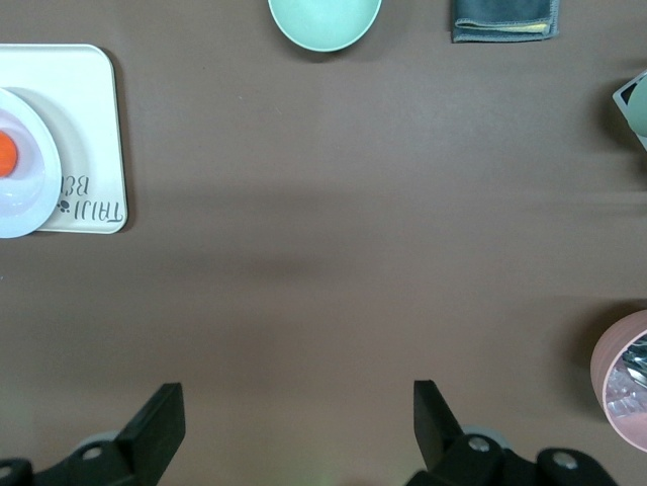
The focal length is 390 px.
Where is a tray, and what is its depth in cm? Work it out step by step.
Location: (64, 80)
Edges: (53, 44), (72, 231)
Span in pixels = sqrt((72 - 53)**2 + (231 - 44)**2) = 188 px
Real span ~ 26.7 cm
Distance from the camera = focal length * real span / span in pixels = 390 * 26.7 / 188 = 55.4 cm
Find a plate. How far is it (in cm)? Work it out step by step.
Location: (30, 189)
Edges: (30, 107), (30, 232)
Span in pixels = 232 - 107 = 125 px
Real span ~ 18.7 cm
Distance from the camera = focal length * real span / span in pixels = 390 * 18.7 / 125 = 58.3 cm
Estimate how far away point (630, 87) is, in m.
0.471
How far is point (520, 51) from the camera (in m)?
0.487
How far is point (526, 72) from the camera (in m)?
0.492
